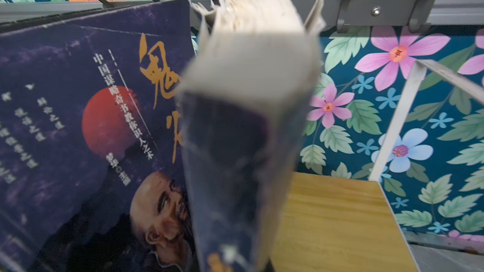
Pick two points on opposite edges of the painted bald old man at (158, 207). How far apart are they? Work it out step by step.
Actual size ≈ 6.6 cm
Opposite edges: (153, 172), (167, 267)
Size in pixels = √((167 - 153)² + (267 - 172)²) = 96 px
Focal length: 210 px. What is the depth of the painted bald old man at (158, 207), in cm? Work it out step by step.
Depth = focal length × actual size / size in pixels = 210 × 6.6 / 96 = 14.4 cm
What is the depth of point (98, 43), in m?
0.102
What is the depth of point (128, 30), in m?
0.117
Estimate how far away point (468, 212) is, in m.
0.391
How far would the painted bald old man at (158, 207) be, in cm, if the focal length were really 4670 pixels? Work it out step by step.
Depth = focal length × actual size / size in pixels = 4670 × 6.6 / 96 = 321.1 cm
